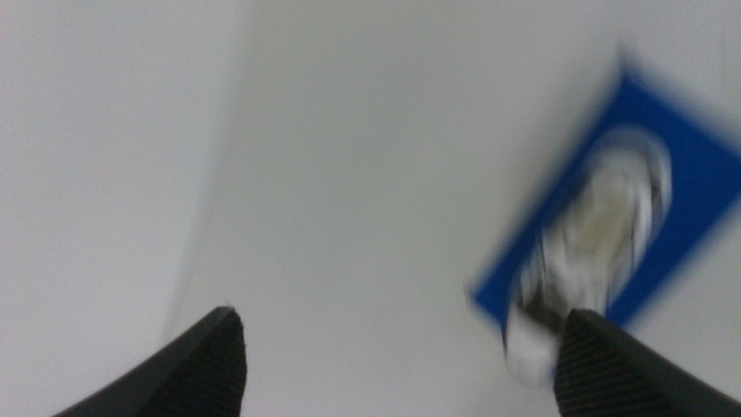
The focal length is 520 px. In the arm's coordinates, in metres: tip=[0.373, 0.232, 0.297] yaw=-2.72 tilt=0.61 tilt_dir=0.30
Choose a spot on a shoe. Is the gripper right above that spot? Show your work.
Shoe: at (596, 232)
Spot straight below the gripper: (608, 179)
Offset right in the picture ≈ -0.001 m
Offset up in the picture ≈ -0.028 m
Picture right, in the arm's axes = (cos(yaw), sin(yaw)) = (cos(-2.72), sin(-2.72)) = (-0.912, -0.409)
Picture up, in the arm's axes = (-sin(yaw), cos(yaw)) = (0.409, -0.912)
Move = offset right × picture right + offset up × picture up = -0.001 × (-0.912, -0.409) + (-0.028) × (0.409, -0.912) = (-0.011, 0.026) m
New position = tip + move = (0.373, 0.232) + (-0.011, 0.026) = (0.362, 0.258) m
Distance to move = √((-0.011)² + 0.026²) = 0.028 m
Lined up (within 0.02 m)? 0.028 ≥ 0.02, so no
